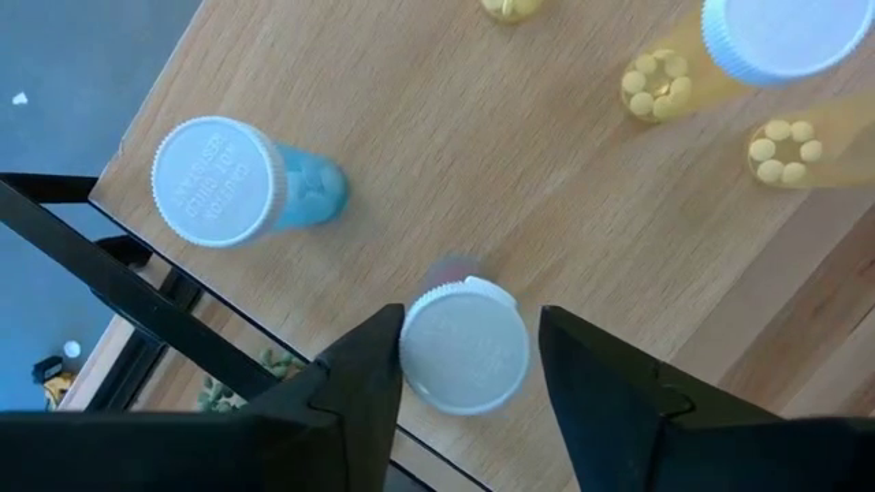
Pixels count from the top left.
> Next target the blue bottle seen at 234,181: what gripper-frame move gets the fingertips there?
51 mm to the left, 38 mm up, 10 mm back
> Give the horizontal offset in the image from the fingertips to the white-capped bottle seen at 465,346.
5 mm to the left
